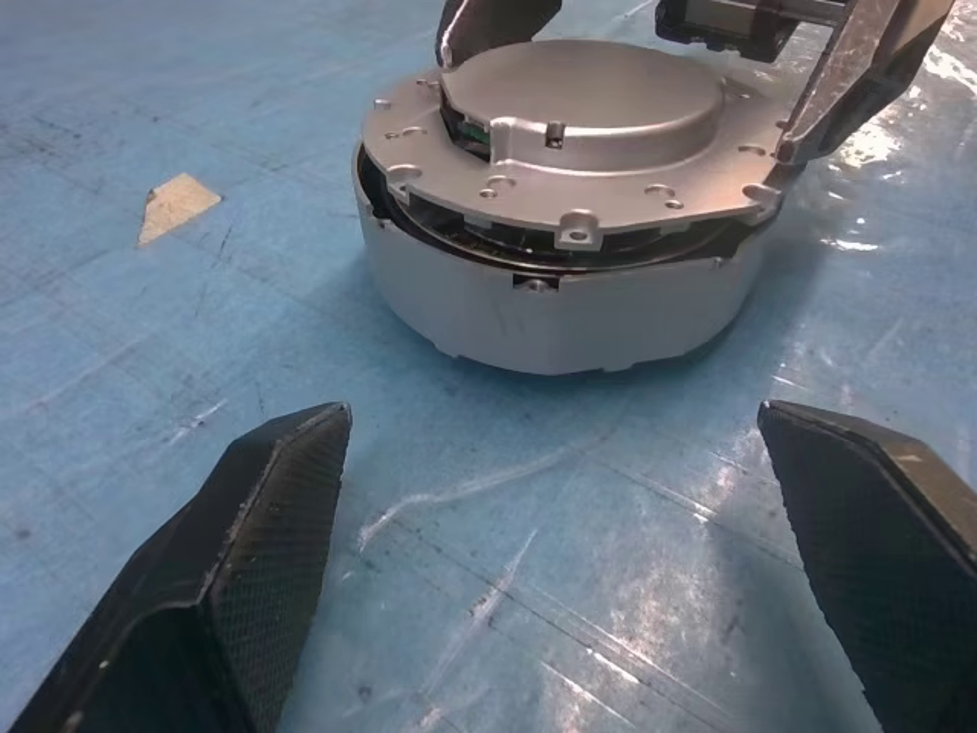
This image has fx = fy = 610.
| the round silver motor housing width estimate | 7.8 cm |
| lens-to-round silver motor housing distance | 10.2 cm |
